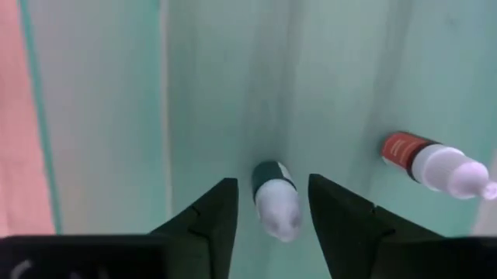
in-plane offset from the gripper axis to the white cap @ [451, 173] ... 61 mm to the right, then 14 mm up
